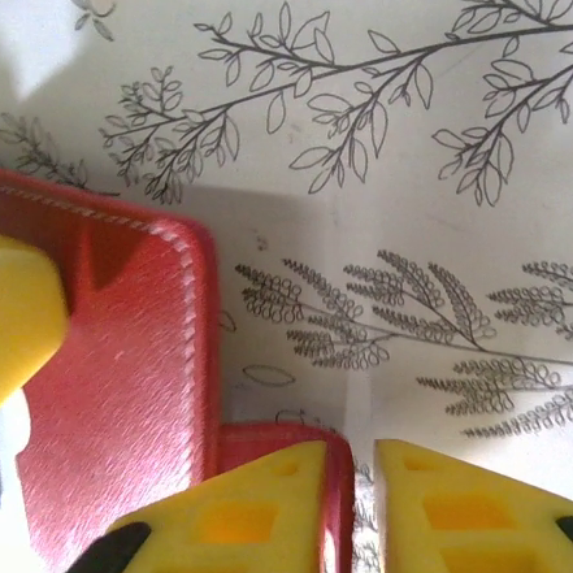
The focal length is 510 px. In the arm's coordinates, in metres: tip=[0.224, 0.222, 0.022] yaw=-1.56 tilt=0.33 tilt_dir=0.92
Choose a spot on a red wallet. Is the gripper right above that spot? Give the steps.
Red wallet: pixel (126, 434)
Spot straight below the gripper: (366, 431)
Gap right in the image ≈ -0.050 m
Gap up in the image ≈ -0.002 m
Image right, in the arm's axes = (cos(yaw), sin(yaw)) = (cos(-1.56), sin(-1.56)) = (0.011, -1.000)
Image up, in the arm's axes = (-sin(yaw), cos(yaw)) = (1.000, 0.011)
Move = gap right · image right + gap up · image up = -0.050 · (0.011, -1.000) + (-0.002) · (1.000, 0.011) = (-0.003, 0.050) m
New position = tip + move = (0.224, 0.222) + (-0.003, 0.050) = (0.221, 0.272) m
Length of the move = √((-0.003)² + 0.050²) = 0.050 m
Lined up (within 0.02 m)? 0.050 ≥ 0.02, so no
